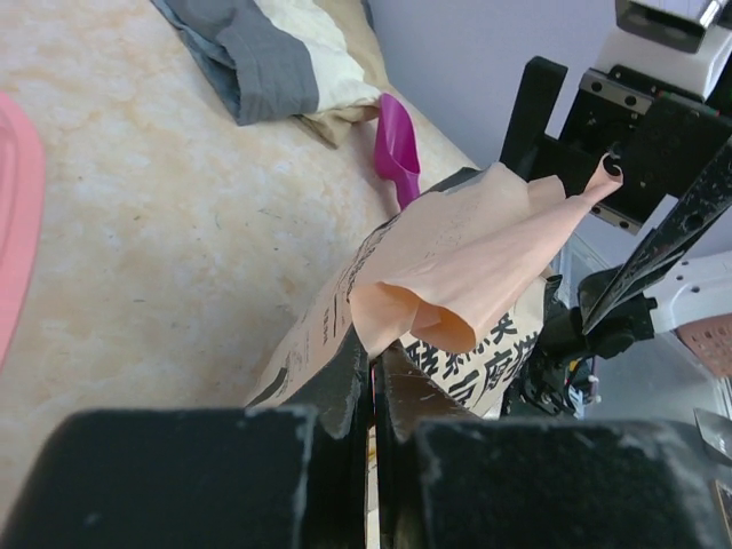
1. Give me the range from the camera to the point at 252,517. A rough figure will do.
~3 cm.
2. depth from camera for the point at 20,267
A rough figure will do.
~22 cm.
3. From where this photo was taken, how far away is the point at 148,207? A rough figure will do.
~37 cm.
